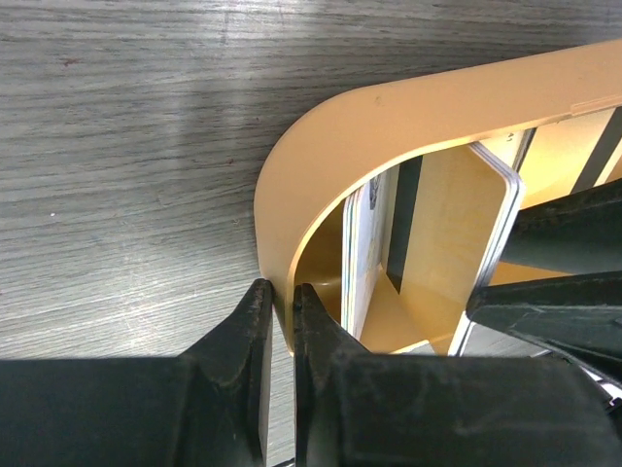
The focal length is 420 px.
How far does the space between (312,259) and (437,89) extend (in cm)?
7.1

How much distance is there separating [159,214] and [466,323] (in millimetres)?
104

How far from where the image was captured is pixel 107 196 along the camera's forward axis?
119 millimetres

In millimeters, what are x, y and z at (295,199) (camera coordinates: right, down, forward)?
(-4, -9, 111)

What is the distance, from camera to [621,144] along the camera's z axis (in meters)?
0.18

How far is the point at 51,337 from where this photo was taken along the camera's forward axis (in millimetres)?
143

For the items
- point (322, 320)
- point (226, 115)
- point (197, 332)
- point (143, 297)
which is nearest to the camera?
point (322, 320)

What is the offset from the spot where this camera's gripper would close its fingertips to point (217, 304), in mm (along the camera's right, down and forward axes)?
(-28, 11, 24)

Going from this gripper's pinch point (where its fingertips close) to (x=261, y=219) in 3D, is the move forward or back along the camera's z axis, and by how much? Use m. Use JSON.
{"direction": "back", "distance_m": 0.024}

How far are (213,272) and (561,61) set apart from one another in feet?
0.44

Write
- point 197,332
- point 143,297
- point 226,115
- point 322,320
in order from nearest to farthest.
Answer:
point 322,320 → point 226,115 → point 143,297 → point 197,332

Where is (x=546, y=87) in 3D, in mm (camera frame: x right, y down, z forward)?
(66, -41, 121)

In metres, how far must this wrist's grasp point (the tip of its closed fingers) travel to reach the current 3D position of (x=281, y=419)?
0.17

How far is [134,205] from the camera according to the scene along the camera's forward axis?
4.93 inches

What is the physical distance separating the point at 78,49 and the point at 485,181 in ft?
0.34

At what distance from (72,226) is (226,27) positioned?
0.235ft

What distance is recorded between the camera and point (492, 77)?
12.6cm

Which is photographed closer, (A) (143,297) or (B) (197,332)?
(A) (143,297)

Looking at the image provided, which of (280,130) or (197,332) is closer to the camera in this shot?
(280,130)

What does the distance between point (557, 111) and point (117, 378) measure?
119 mm

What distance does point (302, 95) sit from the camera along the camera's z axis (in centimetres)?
12.9

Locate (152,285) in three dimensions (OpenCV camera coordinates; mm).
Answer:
(-58, 19, 149)

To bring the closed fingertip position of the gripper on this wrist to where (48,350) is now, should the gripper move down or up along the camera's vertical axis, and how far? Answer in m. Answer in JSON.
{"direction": "down", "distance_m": 0.024}

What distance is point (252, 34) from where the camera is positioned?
0.359ft

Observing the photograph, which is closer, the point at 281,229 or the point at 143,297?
the point at 281,229

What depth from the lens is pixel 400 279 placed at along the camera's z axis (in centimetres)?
17.5

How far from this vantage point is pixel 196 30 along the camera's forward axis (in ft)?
0.34
